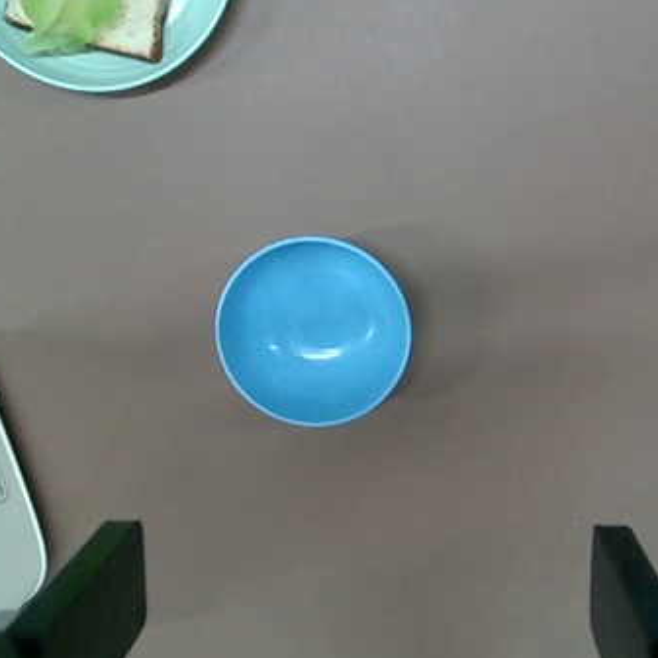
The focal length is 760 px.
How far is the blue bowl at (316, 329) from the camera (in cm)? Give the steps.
True span ≈ 13.5 cm
Edge pixels: (216, 331), (410, 331)
Span in the image = 410 - 216 = 194 px
Distance from the camera = focal length × true span / span in the image = 760 × 13.5 / 194 = 52.9 cm
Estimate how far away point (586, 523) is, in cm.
60.5
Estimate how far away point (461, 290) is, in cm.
57.2
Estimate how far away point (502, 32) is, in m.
0.540
